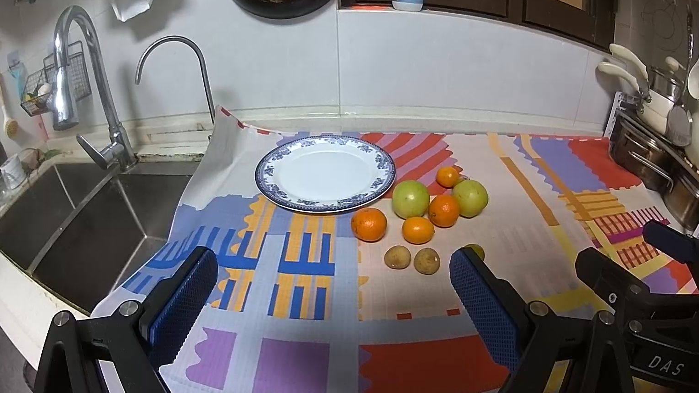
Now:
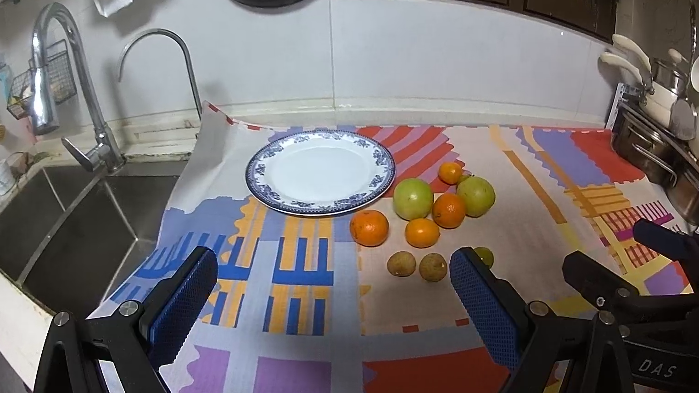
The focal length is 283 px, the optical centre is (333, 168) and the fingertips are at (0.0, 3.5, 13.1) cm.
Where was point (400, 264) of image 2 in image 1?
[395, 257]
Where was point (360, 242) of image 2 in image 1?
[360, 237]
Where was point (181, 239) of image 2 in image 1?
[193, 233]
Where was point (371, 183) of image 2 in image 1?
[373, 185]
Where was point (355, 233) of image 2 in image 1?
[355, 229]
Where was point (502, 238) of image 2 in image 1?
[495, 237]
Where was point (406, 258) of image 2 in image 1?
[402, 251]
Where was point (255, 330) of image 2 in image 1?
[260, 314]
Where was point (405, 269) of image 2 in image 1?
[400, 262]
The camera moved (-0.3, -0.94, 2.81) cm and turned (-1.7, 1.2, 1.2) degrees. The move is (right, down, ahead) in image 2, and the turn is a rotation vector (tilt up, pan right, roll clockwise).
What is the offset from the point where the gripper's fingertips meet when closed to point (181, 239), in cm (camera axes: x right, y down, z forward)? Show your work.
In image 1: (193, 233)
Lens distortion: too large to triangulate
Depth by eye ≈ 31.2 cm
Right of the camera ≈ -19.2 cm
Down from the camera ≈ 8.9 cm
From the fingertips = (right, down, depth) - fingertips = (-19.2, 8.9, 31.2) - (0.0, 3.5, 13.1) = (-19.2, 5.4, 18.1) cm
Between the fingers? no
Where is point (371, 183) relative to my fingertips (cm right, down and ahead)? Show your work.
In image 1: (373, 185)
Lens distortion: small
With the camera's turn undone = (373, 185) rotated by (1.7, -1.2, -1.2) degrees = (367, 176)
Disparity in y = 176 - 183 = -7 px, too small to triangulate
Depth by eye ≈ 37.9 cm
Right of the camera = (x - centre x) × depth / focal length = (371 - 333) × 37.9 / 283 = 5.1 cm
Down from the camera = (y - centre y) × depth / focal length = (183 - 168) × 37.9 / 283 = 2.0 cm
From the fingertips = (right, down, depth) - fingertips = (5.1, 2.0, 37.9) - (0.0, 3.5, 13.1) = (5.1, -1.5, 24.8) cm
Between the fingers? no
